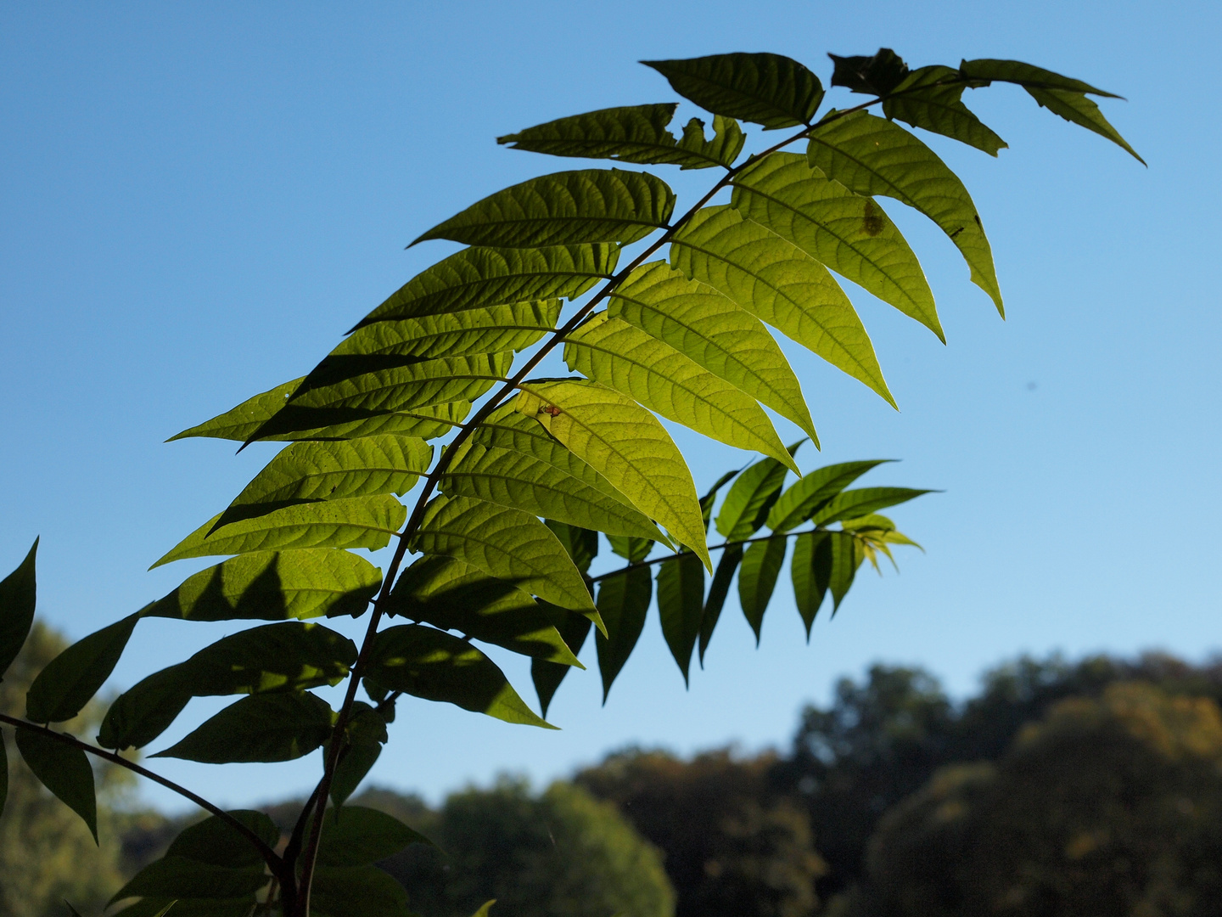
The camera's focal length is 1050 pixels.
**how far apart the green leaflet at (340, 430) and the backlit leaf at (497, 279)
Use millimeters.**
roughly 81 mm

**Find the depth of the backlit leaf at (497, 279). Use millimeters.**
roughly 355 mm

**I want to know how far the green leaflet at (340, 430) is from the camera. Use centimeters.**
roughly 38 cm

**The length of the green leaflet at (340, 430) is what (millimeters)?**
roughly 108 mm

